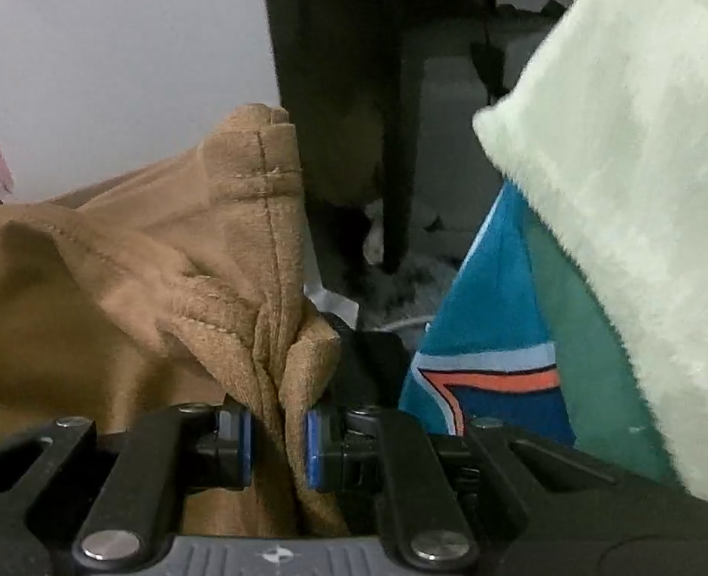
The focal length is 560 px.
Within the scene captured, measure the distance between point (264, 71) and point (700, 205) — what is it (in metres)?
0.355

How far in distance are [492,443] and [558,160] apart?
79 mm

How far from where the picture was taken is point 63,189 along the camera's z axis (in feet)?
1.341

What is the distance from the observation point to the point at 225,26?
1.172ft

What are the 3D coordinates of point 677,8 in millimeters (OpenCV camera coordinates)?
(73, -58, 96)

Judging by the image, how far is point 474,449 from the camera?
0.086 m

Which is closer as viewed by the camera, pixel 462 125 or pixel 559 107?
pixel 559 107

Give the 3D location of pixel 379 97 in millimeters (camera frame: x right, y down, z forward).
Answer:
(30, -201, 573)

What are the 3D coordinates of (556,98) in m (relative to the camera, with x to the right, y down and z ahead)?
(0.055, -0.049, 0.136)

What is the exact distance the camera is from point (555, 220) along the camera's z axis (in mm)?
131

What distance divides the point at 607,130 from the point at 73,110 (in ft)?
1.261

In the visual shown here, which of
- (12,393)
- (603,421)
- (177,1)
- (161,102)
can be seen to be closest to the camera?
(603,421)

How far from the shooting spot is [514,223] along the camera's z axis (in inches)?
6.86

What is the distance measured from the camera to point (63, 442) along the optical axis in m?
0.076

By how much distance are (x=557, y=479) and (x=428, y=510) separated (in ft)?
0.081

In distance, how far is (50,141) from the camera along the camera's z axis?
0.381 meters

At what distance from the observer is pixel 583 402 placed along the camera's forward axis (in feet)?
0.384

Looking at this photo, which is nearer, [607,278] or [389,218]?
[607,278]

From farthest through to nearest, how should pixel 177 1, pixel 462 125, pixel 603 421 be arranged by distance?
1. pixel 462 125
2. pixel 177 1
3. pixel 603 421

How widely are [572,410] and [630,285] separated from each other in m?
0.034

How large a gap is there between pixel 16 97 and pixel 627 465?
0.440 metres

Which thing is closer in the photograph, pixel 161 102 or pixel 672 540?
pixel 672 540

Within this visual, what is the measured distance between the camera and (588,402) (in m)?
0.114
